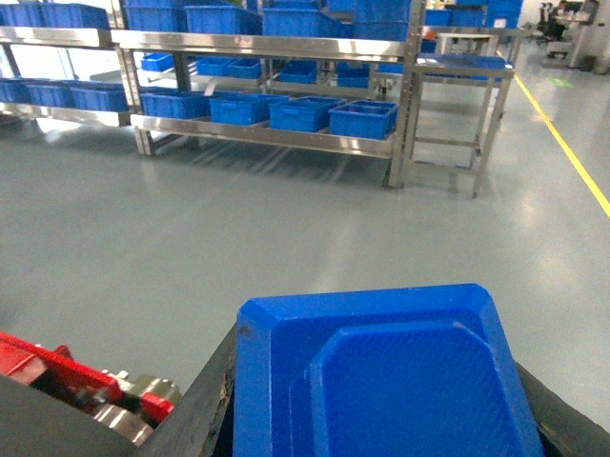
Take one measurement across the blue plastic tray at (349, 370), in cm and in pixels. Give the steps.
Actual span ≈ 4.8 cm
Edges: (236, 370), (516, 370)
Apparent span = 516 − 236 = 280 px
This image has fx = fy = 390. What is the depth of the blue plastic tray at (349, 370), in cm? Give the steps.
Distance = focal length × actual span ÷ apparent span = 390 × 4.8 ÷ 280 = 6.7 cm
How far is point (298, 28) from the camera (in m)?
2.130
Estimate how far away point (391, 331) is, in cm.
6.5
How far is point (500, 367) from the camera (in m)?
0.064
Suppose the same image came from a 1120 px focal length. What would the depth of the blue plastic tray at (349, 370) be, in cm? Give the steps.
Distance = focal length × actual span ÷ apparent span = 1120 × 4.8 ÷ 280 = 19.2 cm
